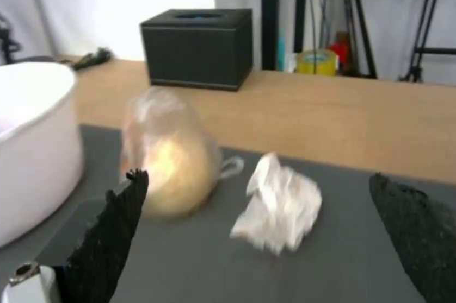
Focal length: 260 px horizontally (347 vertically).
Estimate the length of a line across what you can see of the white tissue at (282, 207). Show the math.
True span ≈ 8.2 cm
Edge pixels: (246, 192), (314, 221)
Span in the image = √((314 - 246)² + (221 - 192)²) = 74 px
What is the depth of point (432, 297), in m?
0.085
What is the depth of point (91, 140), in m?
0.401
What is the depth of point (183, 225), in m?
0.276
